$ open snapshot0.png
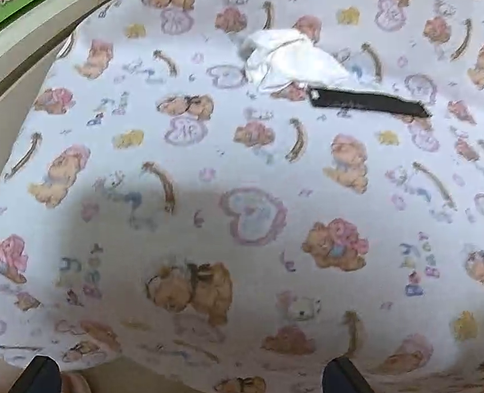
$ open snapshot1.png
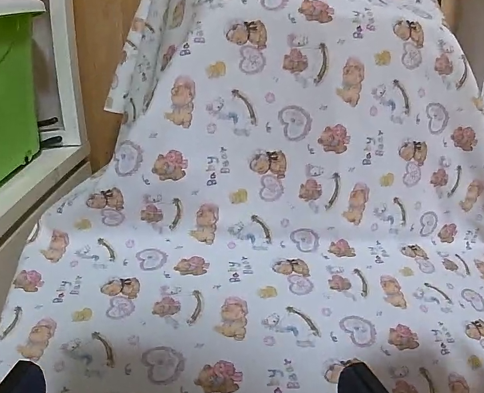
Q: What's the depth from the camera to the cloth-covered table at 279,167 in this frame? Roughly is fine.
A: About 36 cm
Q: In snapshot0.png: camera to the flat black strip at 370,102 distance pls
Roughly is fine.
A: About 25 cm
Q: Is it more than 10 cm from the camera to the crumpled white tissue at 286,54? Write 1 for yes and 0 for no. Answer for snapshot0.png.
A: 1
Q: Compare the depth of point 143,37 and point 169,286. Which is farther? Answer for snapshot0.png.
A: Point 143,37
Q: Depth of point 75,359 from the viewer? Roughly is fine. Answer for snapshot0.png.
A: About 27 cm
